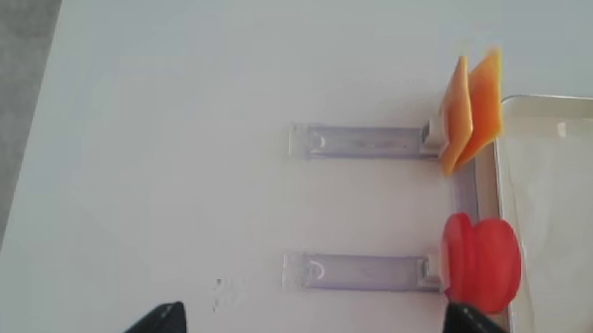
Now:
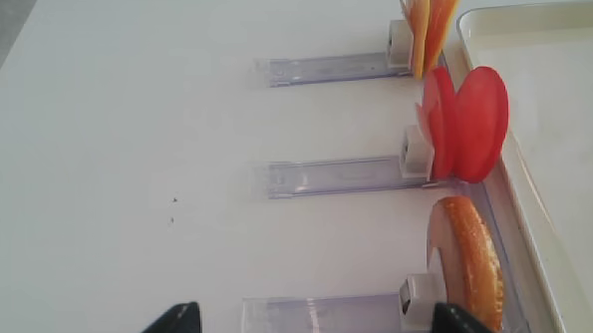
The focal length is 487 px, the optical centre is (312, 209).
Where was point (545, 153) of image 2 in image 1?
[547, 268]
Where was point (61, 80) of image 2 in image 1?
[105, 124]
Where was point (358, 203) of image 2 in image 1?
[378, 304]
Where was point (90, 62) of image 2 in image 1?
[131, 103]
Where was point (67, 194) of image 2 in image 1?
[125, 265]
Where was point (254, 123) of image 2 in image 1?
[291, 201]
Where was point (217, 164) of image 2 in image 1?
[257, 245]
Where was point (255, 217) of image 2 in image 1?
[290, 308]
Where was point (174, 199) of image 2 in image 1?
[218, 280]
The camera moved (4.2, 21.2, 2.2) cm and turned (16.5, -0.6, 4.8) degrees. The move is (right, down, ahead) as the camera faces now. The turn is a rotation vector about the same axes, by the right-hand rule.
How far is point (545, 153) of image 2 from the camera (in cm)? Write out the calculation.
In image 1: (547, 268)
Lens distortion: small
Without the rotation = (547, 268) rotated by (-16.5, 0.6, -4.8) degrees = (582, 398)
Shift in y = 398 - 153 = 245 px
Pixels from centre = 398 - 209 = 189 px
Depth = (focal length · move down - pixels from centre · move ahead) / shift = (487 · 21.2 - 189 · 2.2) / 245 = (10324.4 - 415.8) / 245 = 9908.6 / 245 = 40.4 cm
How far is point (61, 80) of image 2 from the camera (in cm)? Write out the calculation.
In image 1: (105, 124)
Lens distortion: small
Without the rotation = (105, 124) rotated by (-16.5, 0.6, -4.8) degrees = (111, 283)
Shift in y = 283 - 80 = 203 px
Pixels from centre = 283 - 209 = 74 px
Depth = (focal length · move down - pixels from centre · move ahead) / shift = (487 · 21.2 - 74 · 2.2) / 203 = (10324.4 - 162.8) / 203 = 10161.6 / 203 = 50.1 cm
